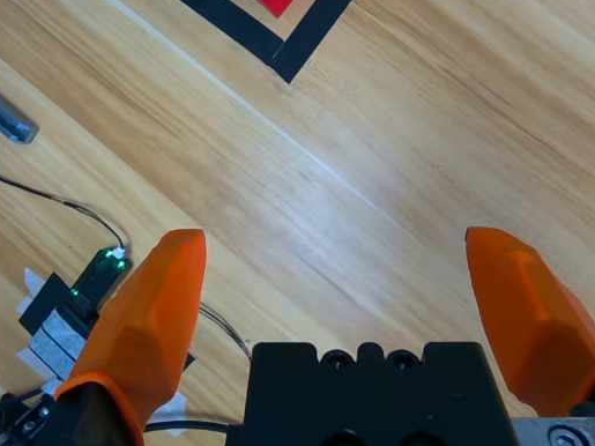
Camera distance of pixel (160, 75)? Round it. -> About 0.33 metres.
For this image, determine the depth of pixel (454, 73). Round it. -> About 0.28 metres.
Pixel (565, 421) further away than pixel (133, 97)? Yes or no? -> No.
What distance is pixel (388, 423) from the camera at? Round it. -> About 0.07 metres.
